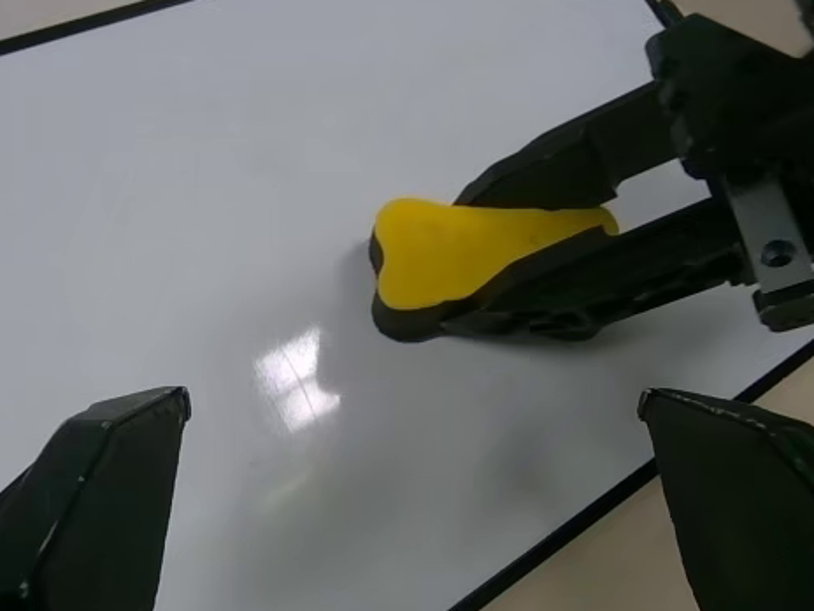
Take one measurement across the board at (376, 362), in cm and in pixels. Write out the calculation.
Real span ≈ 17.9 cm
Opposite edges: (188, 1), (488, 577)
Span in the image = √((488 - 188)² + (577 - 1)²) = 649 px
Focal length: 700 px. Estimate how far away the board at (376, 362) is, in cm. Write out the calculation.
Depth = focal length · real span / span in the image = 700 · 17.9 / 649 = 19.3 cm
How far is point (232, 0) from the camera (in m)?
0.204
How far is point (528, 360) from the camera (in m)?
0.187
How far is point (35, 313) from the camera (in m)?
0.156
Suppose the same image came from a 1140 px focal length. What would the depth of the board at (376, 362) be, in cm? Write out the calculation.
Depth = focal length · real span / span in the image = 1140 · 17.9 / 649 = 31.4 cm
